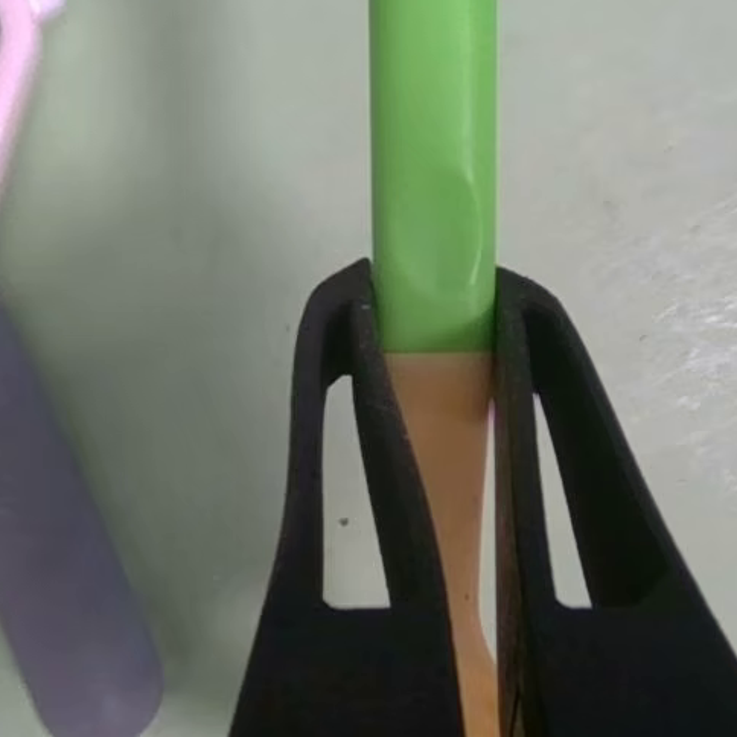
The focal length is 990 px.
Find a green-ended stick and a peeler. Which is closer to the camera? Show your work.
Green-ended stick: at (443, 188), depth ~ 11.4 cm
Peeler: at (44, 550), depth ~ 17.4 cm
Depths: 11.4 < 17.4
Answer: green-ended stick
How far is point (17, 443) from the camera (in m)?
0.172
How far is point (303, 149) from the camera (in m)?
0.186
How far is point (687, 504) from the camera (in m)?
0.197
